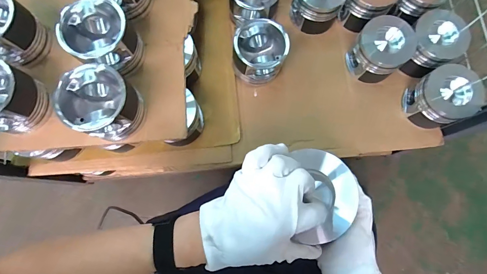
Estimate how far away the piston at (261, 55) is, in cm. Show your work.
Edges: (261, 18), (261, 84)
True span ≈ 14.6 cm
Apparent span = 84 − 18 = 66 px
Focal length ≈ 280 px
Distance from the camera = focal length × true span ÷ apparent span = 280 × 14.6 ÷ 66 = 61.9 cm
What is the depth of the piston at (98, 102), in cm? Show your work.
Edges: (52, 102), (143, 102)
True span ≈ 16.1 cm
Apparent span = 143 − 52 = 91 px
Distance from the camera = focal length × true span ÷ apparent span = 280 × 16.1 ÷ 91 = 49.5 cm
